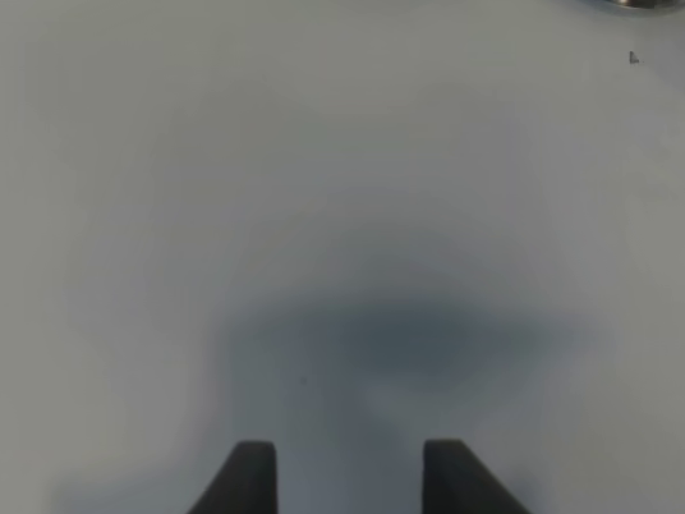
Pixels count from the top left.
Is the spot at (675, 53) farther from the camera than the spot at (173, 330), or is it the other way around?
The spot at (675, 53).
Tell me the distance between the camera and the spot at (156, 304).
About 36.3 centimeters.
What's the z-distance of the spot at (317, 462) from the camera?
About 32.8 centimeters.
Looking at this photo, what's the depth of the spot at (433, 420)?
About 33.3 centimeters.
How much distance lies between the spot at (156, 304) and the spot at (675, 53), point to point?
About 29.8 centimeters.
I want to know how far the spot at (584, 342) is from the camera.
About 34.7 centimeters.
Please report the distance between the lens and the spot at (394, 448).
About 32.9 centimeters.
